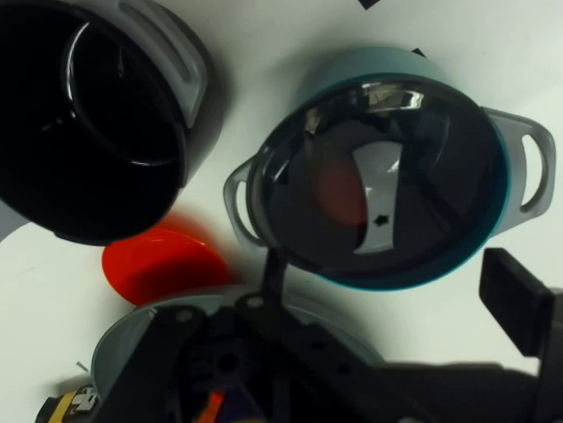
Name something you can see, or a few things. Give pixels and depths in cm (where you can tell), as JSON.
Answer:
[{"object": "blue pot", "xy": [393, 61], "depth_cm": 20.2}, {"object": "red bowl", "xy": [164, 264], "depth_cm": 32.8}, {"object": "dark see-through lid", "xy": [439, 164]}]

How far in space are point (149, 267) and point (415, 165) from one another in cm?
22.3

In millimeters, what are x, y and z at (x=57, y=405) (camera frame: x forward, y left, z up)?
(417, 211, -183)

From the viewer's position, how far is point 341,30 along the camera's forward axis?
241mm

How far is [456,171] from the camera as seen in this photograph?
0.615 ft

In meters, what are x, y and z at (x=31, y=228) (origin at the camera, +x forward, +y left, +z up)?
(0.340, 0.191, -0.013)

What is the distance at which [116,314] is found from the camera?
1.230ft

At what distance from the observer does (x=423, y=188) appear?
19.2cm

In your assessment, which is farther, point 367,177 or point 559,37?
point 559,37

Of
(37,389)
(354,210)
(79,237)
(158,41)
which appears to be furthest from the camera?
(37,389)

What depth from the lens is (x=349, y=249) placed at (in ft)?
0.703

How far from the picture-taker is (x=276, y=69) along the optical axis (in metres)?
0.257

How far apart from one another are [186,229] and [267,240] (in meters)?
0.121

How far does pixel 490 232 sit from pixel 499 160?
0.115ft

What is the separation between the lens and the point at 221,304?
30.8 cm

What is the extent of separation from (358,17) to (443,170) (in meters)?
0.105

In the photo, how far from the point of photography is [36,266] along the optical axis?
0.359 metres

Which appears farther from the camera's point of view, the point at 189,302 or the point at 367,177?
the point at 189,302
